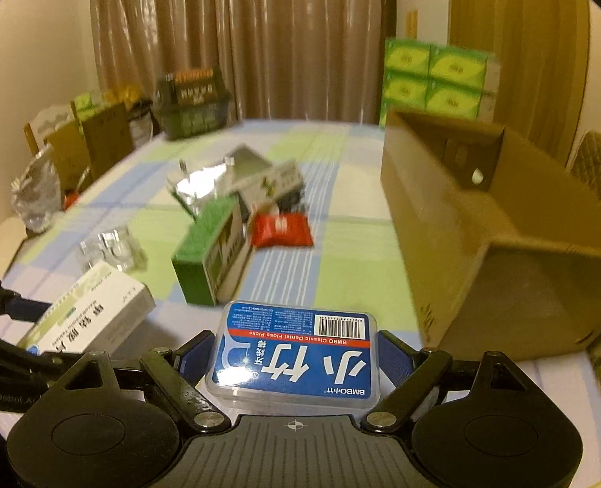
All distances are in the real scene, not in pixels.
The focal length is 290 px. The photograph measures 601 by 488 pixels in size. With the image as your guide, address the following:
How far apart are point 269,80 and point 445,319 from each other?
155.8 centimetres

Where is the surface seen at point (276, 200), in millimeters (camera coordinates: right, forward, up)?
(-32, 391, 59)

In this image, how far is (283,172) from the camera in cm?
40.9

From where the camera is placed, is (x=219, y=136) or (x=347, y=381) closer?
(x=347, y=381)

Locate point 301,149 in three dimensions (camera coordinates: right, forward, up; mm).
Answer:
(3, 582, 194)

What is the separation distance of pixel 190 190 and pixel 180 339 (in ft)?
0.65

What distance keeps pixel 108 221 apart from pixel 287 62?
1375 mm

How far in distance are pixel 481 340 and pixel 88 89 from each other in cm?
230.7

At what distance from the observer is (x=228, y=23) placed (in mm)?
1181

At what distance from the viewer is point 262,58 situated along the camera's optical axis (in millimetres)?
1333

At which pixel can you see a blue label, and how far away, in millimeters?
(296, 354), 119 millimeters

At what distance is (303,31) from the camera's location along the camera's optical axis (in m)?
1.24

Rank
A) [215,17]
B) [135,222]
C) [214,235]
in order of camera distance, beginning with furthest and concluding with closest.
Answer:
1. [215,17]
2. [135,222]
3. [214,235]

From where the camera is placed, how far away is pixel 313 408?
105mm

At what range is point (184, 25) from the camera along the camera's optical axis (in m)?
1.18

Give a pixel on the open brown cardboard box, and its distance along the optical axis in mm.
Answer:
(472, 213), 151 mm

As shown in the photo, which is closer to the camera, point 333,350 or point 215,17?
point 333,350

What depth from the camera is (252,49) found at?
1.31m

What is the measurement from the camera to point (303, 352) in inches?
4.70
